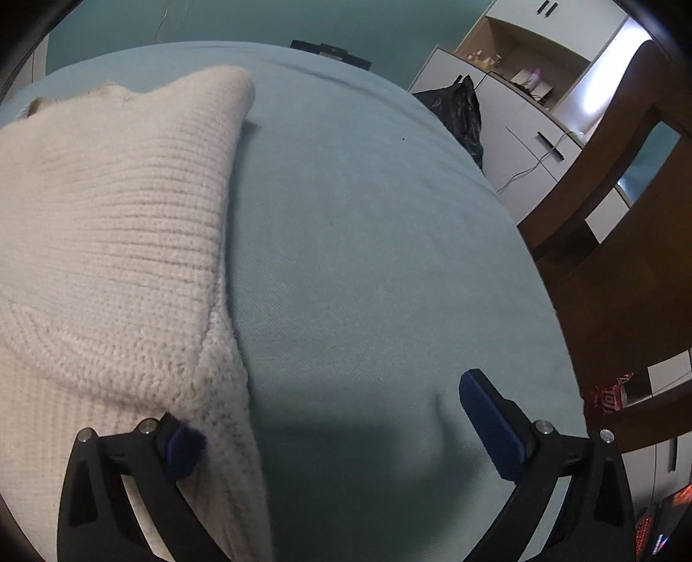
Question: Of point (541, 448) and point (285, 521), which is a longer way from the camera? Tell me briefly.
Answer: I'd go with point (285, 521).

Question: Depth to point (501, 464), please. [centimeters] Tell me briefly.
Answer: That's 6.3 centimeters.

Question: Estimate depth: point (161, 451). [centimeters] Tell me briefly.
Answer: Looks like 4.8 centimeters.

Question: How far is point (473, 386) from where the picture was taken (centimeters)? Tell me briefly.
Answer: It's roughly 9.1 centimeters from the lens.

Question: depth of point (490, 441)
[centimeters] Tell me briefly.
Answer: About 7.3 centimeters from the camera.

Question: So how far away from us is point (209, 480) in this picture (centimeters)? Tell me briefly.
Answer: I'd estimate 6.3 centimeters.

